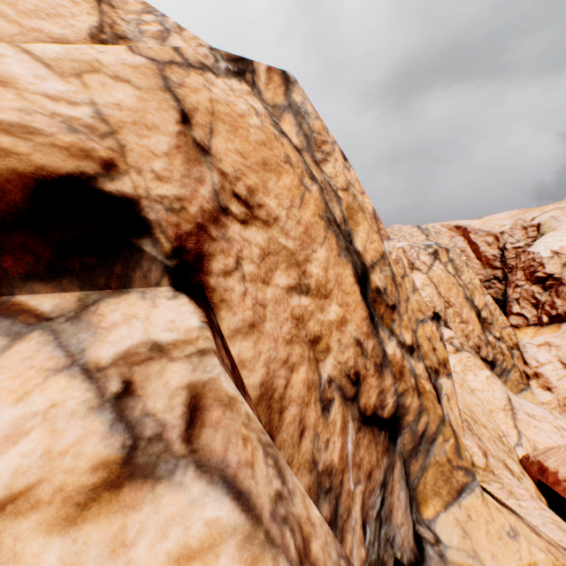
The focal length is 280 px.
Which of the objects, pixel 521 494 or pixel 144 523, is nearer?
pixel 144 523

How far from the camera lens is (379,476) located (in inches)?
279

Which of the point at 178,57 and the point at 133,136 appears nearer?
the point at 133,136

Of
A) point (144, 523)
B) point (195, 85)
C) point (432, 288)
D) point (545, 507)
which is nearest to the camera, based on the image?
point (144, 523)

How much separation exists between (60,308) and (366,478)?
7.01 metres

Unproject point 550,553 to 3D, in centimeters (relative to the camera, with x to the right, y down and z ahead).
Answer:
(768, 776, 812)

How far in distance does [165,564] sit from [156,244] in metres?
3.12

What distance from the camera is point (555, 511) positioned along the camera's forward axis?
47.2ft

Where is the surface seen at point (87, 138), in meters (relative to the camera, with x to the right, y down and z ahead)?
(-2.36, -1.75, 3.43)

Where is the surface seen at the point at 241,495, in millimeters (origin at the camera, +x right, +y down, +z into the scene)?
(-310, 1601, 2131)

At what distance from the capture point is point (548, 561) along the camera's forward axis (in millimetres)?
7926

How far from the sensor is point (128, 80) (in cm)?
443

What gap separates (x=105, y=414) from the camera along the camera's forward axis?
7.86 feet

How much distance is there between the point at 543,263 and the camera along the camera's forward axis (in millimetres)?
32812

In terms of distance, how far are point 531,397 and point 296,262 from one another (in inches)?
1397

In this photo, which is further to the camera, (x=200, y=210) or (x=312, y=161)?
(x=312, y=161)

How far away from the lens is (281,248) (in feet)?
19.9

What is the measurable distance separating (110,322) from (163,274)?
0.92 metres

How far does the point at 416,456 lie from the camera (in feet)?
28.7

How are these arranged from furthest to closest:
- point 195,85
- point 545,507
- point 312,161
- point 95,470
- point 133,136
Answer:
1. point 545,507
2. point 312,161
3. point 195,85
4. point 133,136
5. point 95,470

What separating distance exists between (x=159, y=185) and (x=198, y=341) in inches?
94.6

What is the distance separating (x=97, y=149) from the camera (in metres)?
3.48

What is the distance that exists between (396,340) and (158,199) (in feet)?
25.6
